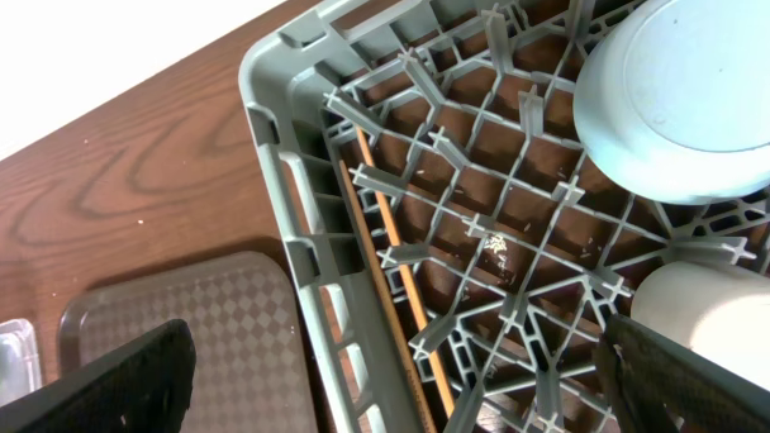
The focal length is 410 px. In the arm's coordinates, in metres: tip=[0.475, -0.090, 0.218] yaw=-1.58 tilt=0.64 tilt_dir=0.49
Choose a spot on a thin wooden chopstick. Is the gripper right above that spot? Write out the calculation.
Thin wooden chopstick: pixel (416, 305)
Going straight down, the gripper lands at: (490, 288)
Gap right in the picture ≈ -0.053 m
Gap up in the picture ≈ -0.013 m
Picture right, in the arm's axes = (cos(yaw), sin(yaw)) = (cos(-1.58), sin(-1.58)) = (-0.009, -1.000)
Picture up, in the arm's axes = (-sin(yaw), cos(yaw)) = (1.000, -0.009)
Move = gap right × picture right + gap up × picture up = -0.053 × (-0.009, -1.000) + (-0.013) × (1.000, -0.009) = (-0.013, 0.053) m
Target = tip + move = (0.475, -0.090) + (-0.013, 0.053) = (0.462, -0.037) m
Distance to move = √((-0.013)² + 0.053²) = 0.055 m
Lined up (within 0.02 m)? 0.055 ≥ 0.02, so no
